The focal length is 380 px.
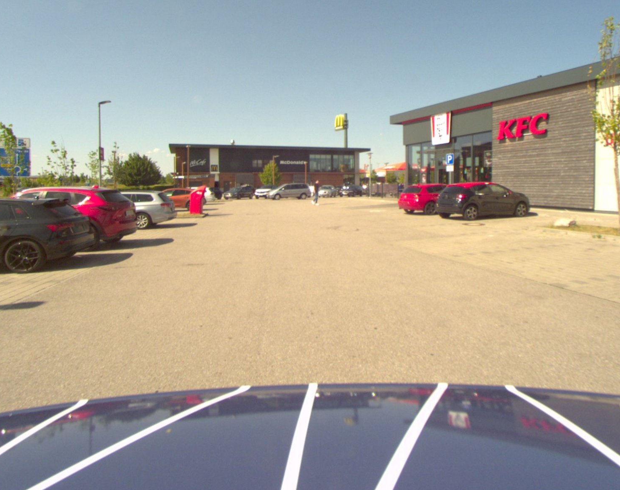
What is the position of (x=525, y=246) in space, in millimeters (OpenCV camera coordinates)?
(5340, 6, 9573)

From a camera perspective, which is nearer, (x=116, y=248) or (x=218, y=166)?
(x=116, y=248)

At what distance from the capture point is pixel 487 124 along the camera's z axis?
20183mm

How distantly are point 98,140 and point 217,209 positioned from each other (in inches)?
352

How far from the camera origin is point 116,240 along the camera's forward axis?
392 inches

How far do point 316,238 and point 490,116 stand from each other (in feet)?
47.0

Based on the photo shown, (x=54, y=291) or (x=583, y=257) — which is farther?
(x=583, y=257)

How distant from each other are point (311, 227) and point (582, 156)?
11777 millimetres

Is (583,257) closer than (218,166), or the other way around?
(583,257)

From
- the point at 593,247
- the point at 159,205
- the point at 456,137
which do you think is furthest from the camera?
the point at 456,137

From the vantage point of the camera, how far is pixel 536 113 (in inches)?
679

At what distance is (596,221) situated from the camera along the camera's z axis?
13903 millimetres

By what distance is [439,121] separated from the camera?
23.7 metres

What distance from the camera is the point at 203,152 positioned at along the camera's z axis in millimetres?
71868

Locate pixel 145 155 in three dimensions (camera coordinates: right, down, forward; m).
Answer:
(-23.86, -13.04, 54.34)

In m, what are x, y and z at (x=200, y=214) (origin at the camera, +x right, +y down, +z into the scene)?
(-5.72, -1.64, 19.93)

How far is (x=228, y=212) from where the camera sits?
2292cm

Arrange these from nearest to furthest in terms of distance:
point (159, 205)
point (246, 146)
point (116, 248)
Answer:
point (116, 248) → point (159, 205) → point (246, 146)

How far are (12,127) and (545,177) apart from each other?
83.3ft

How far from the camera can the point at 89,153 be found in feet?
94.8

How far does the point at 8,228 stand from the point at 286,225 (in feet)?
31.4

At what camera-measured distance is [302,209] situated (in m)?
23.9

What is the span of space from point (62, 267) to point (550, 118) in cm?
1920
